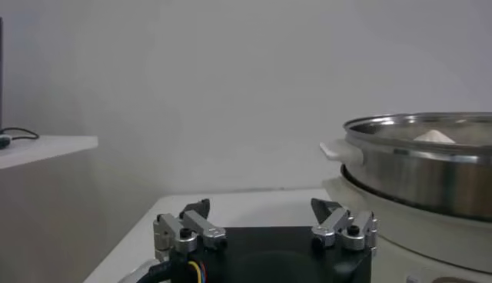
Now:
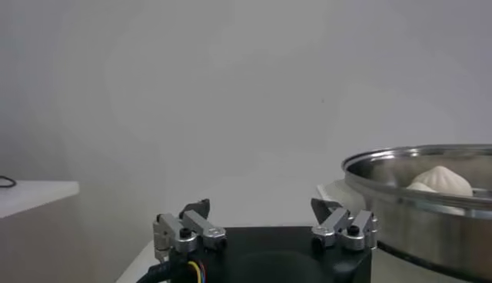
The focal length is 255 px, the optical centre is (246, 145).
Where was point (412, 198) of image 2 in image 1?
[406, 148]
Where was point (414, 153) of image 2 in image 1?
[412, 120]
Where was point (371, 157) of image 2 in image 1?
[371, 122]
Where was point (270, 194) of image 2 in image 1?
[273, 159]
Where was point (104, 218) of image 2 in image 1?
[114, 178]
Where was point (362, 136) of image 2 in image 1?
[364, 107]
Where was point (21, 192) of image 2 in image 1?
[42, 144]
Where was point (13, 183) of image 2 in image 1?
[36, 136]
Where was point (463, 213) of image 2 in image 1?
[447, 158]
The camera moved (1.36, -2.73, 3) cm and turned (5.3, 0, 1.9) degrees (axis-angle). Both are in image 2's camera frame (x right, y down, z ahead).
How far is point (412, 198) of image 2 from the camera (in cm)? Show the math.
In image 1: (406, 148)
Lens distortion: small
Corrected for the turn = (406, 148) rotated by (-5.3, 0, -1.9) degrees = (407, 166)
Shift in y = 166 - 198 = -32 px
Pixels from centre = 166 - 145 = 21 px
Depth = (focal length * move down - pixels from centre * move ahead) / shift = (255 * (-2.73) - 21 * 3) / (-32) = (-696.15 - 63) / (-32) = -759.15 / (-32) = 23.7 cm
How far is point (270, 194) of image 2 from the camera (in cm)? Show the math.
In image 1: (273, 159)
Lens distortion: small
Corrected for the turn = (273, 159) rotated by (-5.3, 0, -1.9) degrees = (274, 182)
Shift in y = 182 - 194 = -12 px
Pixels from centre = 182 - 145 = 37 px
Depth = (focal length * move down - pixels from centre * move ahead) / shift = (255 * (-2.73) - 37 * 3) / (-12) = (-696.15 - 111) / (-12) = -807.15 / (-12) = 67.3 cm
